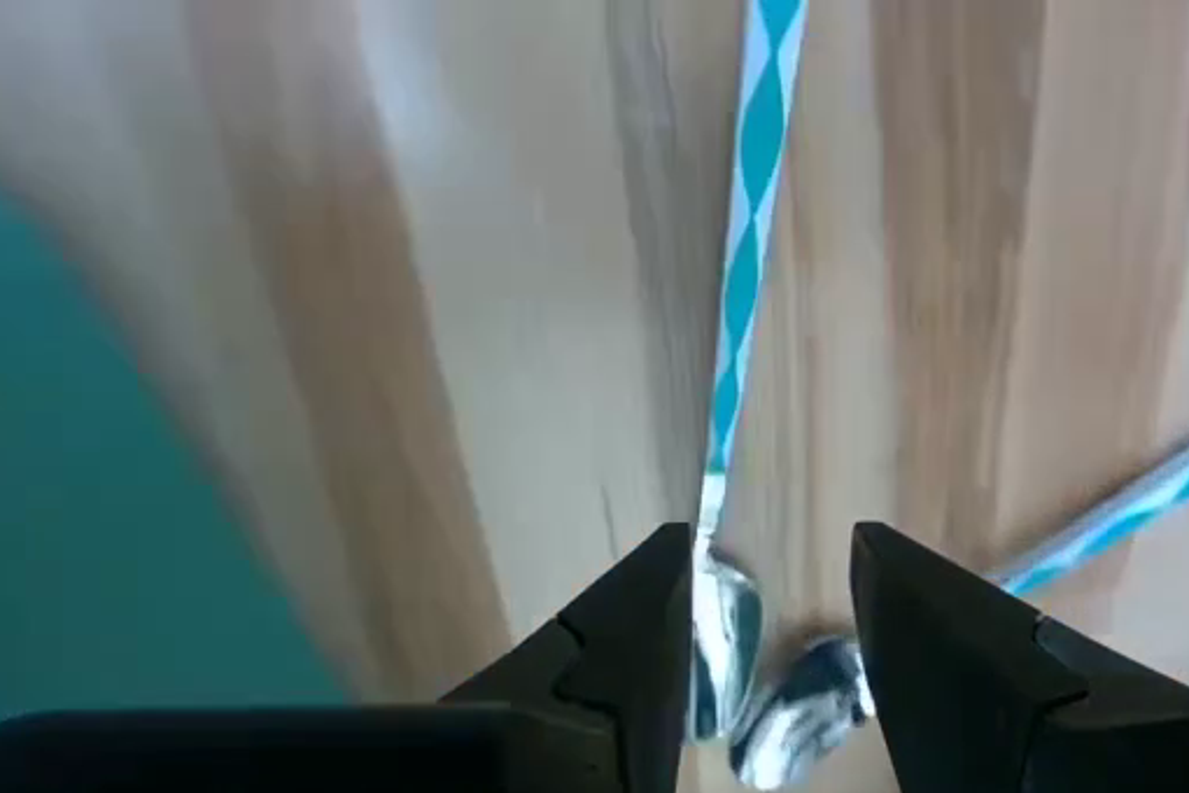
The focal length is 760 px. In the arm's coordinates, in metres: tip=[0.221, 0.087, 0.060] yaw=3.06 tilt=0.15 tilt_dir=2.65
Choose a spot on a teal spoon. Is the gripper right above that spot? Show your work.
Teal spoon: pixel (740, 372)
Spot straight below the gripper: (708, 396)
Gap right in the image ≈ 0.007 m
Gap up in the image ≈ 0.007 m
Image right, in the arm's axes = (cos(yaw), sin(yaw)) = (cos(3.06), sin(3.06)) = (-0.997, 0.082)
Image up, in the arm's axes = (-sin(yaw), cos(yaw)) = (-0.082, -0.997)
Move = gap right × image right + gap up × image up = 0.007 × (-0.997, 0.082) + 0.007 × (-0.082, -0.997) = (-0.008, -0.006) m
Target = tip + move = (0.221, 0.087) + (-0.008, -0.006) = (0.213, 0.081) m
Length of the move = √((-0.008)² + (-0.006)²) = 0.010 m
Lined up (within 0.02 m)? 0.010 < 0.02, so yes
